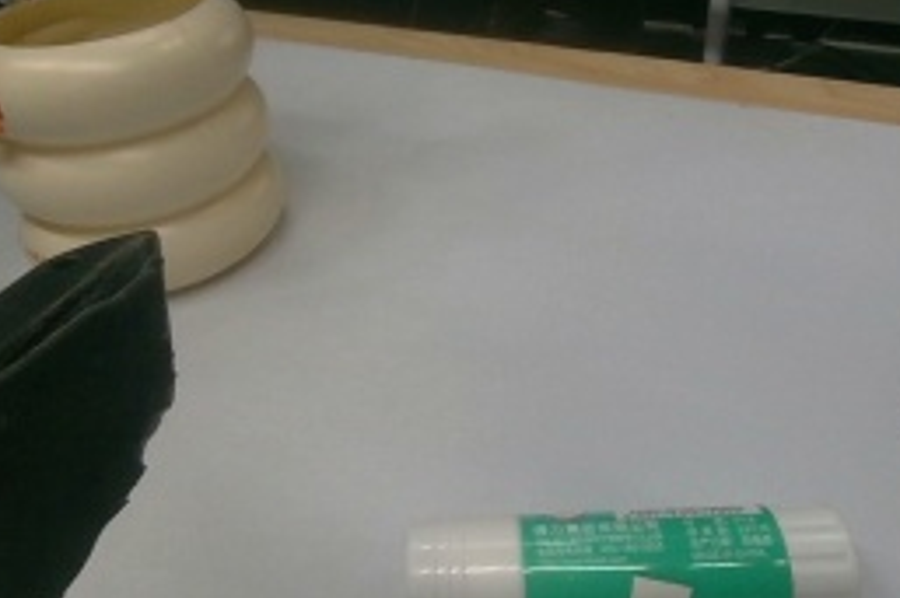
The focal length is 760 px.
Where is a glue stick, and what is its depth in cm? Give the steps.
Pixel: (723, 568)
Edge pixels: (410, 581), (855, 564)
Apparent span = sqrt((855 - 410)^2 + (581 - 564)^2) = 445 px
Real span ≈ 9.5 cm
Depth = focal length * real span / apparent span = 760 * 9.5 / 445 = 16.2 cm
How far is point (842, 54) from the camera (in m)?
1.788
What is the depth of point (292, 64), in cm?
48.7
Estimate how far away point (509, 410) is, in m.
0.232
